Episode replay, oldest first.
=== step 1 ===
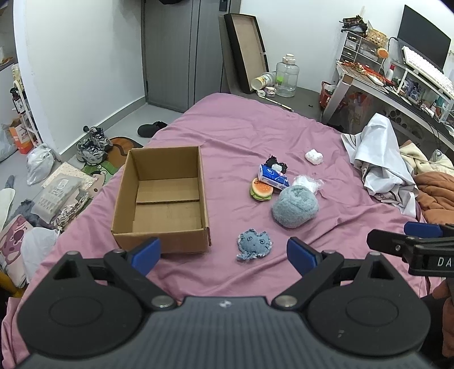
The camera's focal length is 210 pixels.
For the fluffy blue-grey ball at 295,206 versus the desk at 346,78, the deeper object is the desk.
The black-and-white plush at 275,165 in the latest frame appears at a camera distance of 50.5 cm.
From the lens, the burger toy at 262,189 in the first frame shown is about 45.4 cm away.
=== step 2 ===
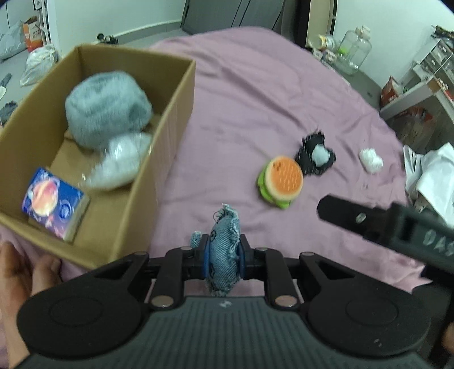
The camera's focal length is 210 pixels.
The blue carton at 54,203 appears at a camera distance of 15.3 cm.
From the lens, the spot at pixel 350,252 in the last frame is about 22.8 cm away.
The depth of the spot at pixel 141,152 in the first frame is 41.6 cm.
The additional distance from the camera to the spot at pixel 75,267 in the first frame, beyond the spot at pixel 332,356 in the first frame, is 3.7 cm.
